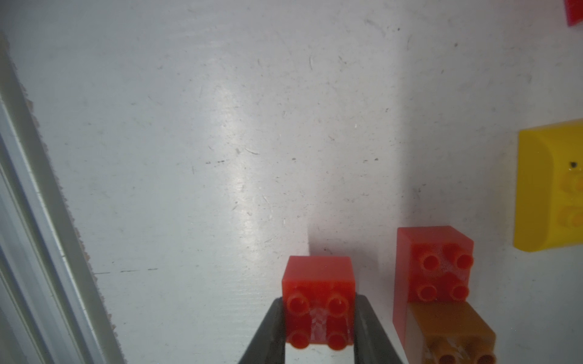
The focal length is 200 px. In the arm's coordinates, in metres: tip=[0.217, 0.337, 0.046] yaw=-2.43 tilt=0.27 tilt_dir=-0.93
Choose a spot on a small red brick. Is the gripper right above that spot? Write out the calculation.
Small red brick: pixel (318, 284)
Where the gripper would land: (311, 305)
Gap right in the picture ≈ 0.002 m
Gap up in the picture ≈ 0.016 m
Picture right, in the arm's axes = (cos(yaw), sin(yaw)) = (cos(-2.43), sin(-2.43)) = (-0.757, -0.653)
Picture up, in the arm's axes = (-sin(yaw), cos(yaw)) = (0.653, -0.757)
Move = gap right × picture right + gap up × picture up = 0.002 × (-0.757, -0.653) + 0.016 × (0.653, -0.757) = (0.009, -0.013) m
New position = tip + move = (0.217, 0.337) + (0.009, -0.013) = (0.226, 0.324) m
Length of the move = √(0.009² + (-0.013)²) = 0.016 m
Lined up (within 0.02 m)? 0.016 < 0.02, so yes
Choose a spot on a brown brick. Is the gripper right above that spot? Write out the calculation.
Brown brick: pixel (451, 327)
Where the gripper would land: (311, 305)
Gap right in the picture ≈ 0.062 m
Gap up in the picture ≈ -0.006 m
Picture right, in the arm's axes = (cos(yaw), sin(yaw)) = (cos(-2.43), sin(-2.43)) = (-0.757, -0.653)
Picture up, in the arm's axes = (-sin(yaw), cos(yaw)) = (0.653, -0.757)
Move = gap right × picture right + gap up × picture up = 0.062 × (-0.757, -0.653) + (-0.006) × (0.653, -0.757) = (-0.051, -0.036) m
New position = tip + move = (0.217, 0.337) + (-0.051, -0.036) = (0.166, 0.301) m
Length of the move = √((-0.051)² + (-0.036)²) = 0.062 m
Lined up (within 0.02 m)? 0.062 ≥ 0.02, so no
